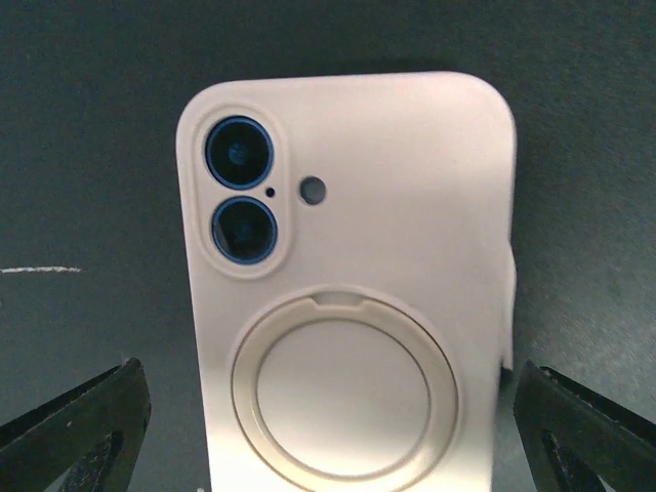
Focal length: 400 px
Query: Estimate, in the real 3D scene, the distance from point x=540, y=399 to point x=272, y=188. Tell me briefly.
Result: Somewhere around 7 centimetres.
Query: Estimate, in the real 3D scene, the distance from point x=63, y=261 to point x=181, y=38. Tell me briefly.
Result: Somewhere around 7 centimetres.
Query: Estimate, in the real 3D scene, the distance from point x=111, y=421 to point x=385, y=390. Tell me briefly.
Result: Somewhere around 6 centimetres.
Query: What distance is point x=181, y=38 from the camera at? Tell me briefly.
Result: About 10 centimetres from the camera.
Query: the depth at point x=63, y=261? Answer in a sentence.
Result: It's 12 centimetres away.
Query: camera to point x=385, y=390 distance pls
Tell me briefly.
Result: Around 10 centimetres.
Query: Who is nearer to the camera, point x=272, y=188 or point x=175, y=475? Answer in a sentence.
Result: Point x=272, y=188 is the nearer one.
